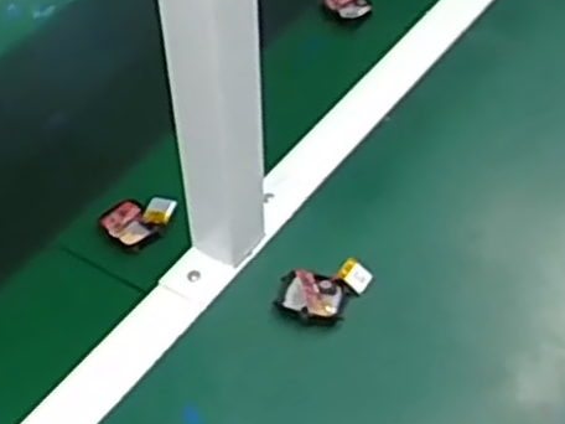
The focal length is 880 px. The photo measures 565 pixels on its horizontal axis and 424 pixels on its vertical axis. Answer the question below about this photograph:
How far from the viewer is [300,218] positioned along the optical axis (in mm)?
650

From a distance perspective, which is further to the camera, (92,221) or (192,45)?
(92,221)

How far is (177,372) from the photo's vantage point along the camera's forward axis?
55.7 centimetres

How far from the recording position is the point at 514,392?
54.4cm

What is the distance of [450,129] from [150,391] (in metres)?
0.348

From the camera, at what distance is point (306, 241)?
63.1 centimetres

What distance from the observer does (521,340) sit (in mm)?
567

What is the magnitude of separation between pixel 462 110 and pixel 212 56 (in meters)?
0.316

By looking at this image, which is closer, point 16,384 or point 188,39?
point 188,39

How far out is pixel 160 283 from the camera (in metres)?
0.614

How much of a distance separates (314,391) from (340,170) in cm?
20.2

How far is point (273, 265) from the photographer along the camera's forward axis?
611 mm

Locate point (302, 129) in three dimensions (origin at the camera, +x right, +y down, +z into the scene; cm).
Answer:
(1.7, -6.9, 76.2)

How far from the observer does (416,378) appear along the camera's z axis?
1.793 feet

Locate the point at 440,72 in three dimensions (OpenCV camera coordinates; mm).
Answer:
(132, -116, 764)

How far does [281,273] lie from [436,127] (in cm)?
21.9

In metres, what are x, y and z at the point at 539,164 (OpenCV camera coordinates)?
(0.199, -0.036, 0.701)

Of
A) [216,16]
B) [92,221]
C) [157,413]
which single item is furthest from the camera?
[92,221]

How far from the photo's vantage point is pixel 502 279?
0.605 metres

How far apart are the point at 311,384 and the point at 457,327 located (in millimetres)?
106

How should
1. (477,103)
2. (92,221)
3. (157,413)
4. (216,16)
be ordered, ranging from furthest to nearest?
(477,103)
(92,221)
(157,413)
(216,16)

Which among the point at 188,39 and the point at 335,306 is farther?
the point at 335,306

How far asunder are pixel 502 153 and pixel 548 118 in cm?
5.0
